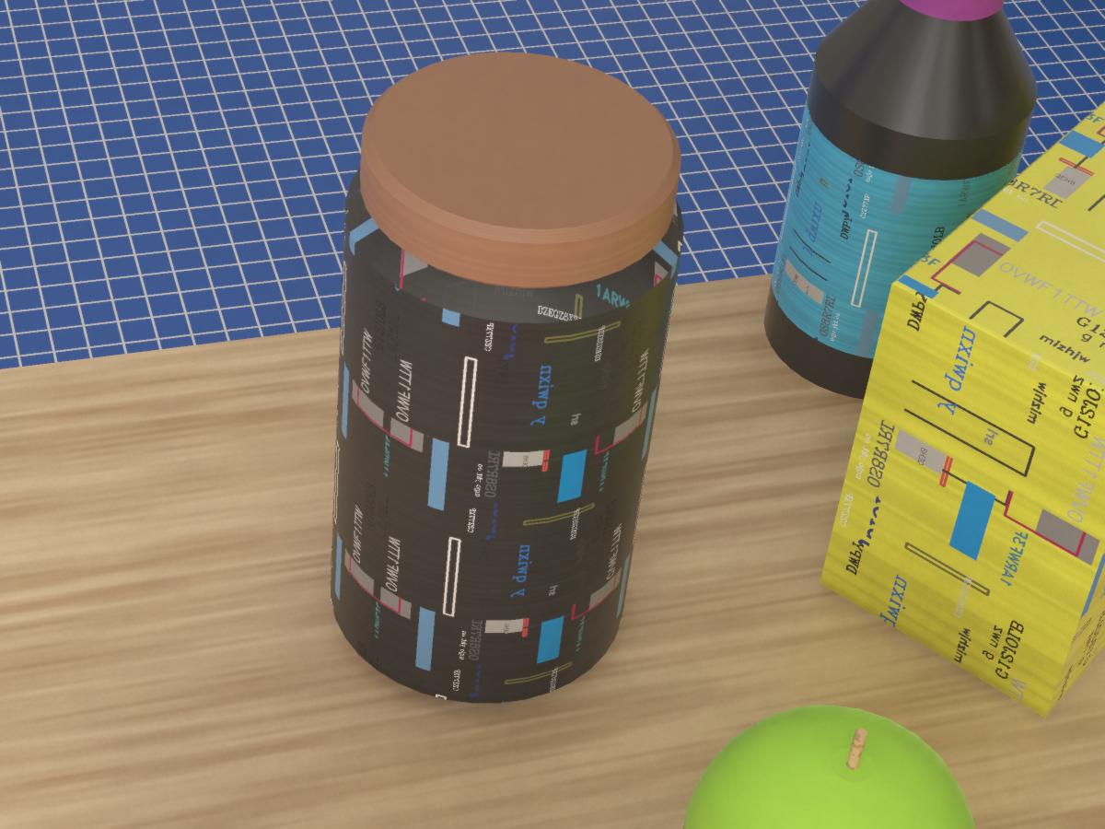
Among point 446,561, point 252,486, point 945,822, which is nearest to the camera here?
point 945,822

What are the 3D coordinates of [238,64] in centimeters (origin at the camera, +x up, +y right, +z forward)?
(27.6, -24.9, 185.1)

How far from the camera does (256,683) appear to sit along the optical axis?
1.816 feet

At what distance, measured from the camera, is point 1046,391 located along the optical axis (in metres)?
0.52

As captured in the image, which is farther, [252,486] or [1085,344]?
[252,486]

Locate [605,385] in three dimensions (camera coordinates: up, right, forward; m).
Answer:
(0.006, 0.011, 0.490)

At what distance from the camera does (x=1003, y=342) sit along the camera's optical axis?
0.52m

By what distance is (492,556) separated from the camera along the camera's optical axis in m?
0.52

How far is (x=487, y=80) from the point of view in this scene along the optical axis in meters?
0.50

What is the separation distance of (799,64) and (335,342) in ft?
4.37

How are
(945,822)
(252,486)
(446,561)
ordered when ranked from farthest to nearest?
(252,486) > (446,561) > (945,822)

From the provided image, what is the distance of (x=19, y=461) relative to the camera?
1.974 feet

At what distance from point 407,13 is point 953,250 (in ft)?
4.71

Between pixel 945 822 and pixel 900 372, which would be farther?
pixel 900 372

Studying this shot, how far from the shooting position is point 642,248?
18.72 inches

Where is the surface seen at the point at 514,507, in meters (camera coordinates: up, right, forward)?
(-0.020, -0.008, 0.505)

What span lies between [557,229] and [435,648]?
12.1cm

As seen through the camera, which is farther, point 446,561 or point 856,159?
point 856,159

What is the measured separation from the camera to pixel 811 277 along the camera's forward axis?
634 millimetres

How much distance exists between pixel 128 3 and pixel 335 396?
1.34 meters

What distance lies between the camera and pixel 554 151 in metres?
0.48

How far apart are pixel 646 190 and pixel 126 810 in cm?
18.3

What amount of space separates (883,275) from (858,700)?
120 mm
